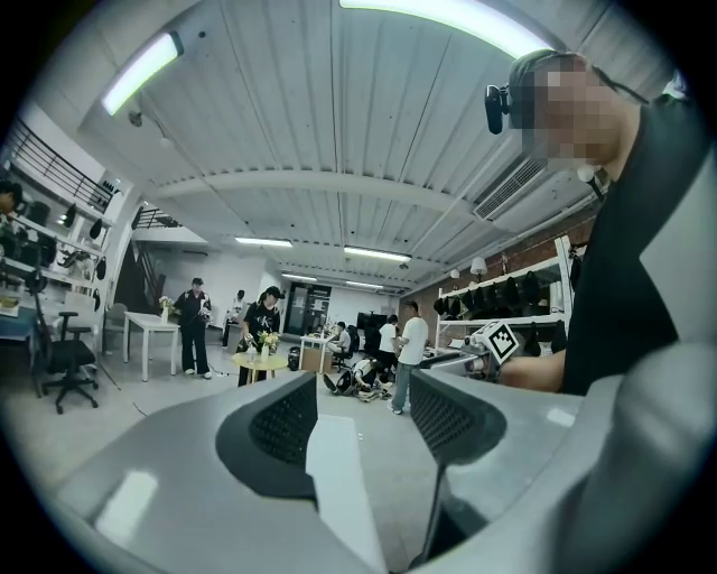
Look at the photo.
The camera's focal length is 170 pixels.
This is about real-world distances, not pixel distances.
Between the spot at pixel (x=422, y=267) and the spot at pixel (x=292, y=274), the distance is 344 cm.
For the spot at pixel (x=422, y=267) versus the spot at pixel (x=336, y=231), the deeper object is the spot at pixel (x=422, y=267).
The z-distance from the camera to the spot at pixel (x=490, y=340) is 27 cm.
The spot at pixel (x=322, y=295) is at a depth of 454 cm.
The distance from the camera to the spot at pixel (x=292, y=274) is 447 cm.
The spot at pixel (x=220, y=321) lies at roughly 390 cm from the camera.
